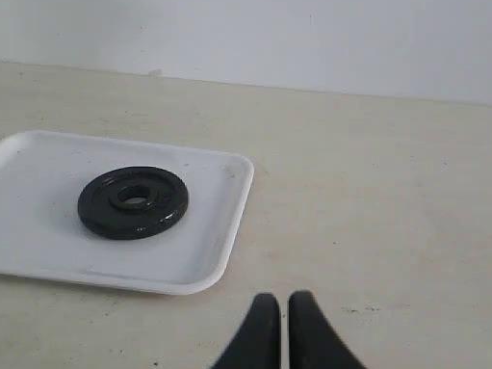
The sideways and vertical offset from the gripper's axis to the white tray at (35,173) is 237 mm left and 64 mm down.
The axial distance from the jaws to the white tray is 338 mm.
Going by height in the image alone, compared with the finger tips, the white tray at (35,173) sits higher.
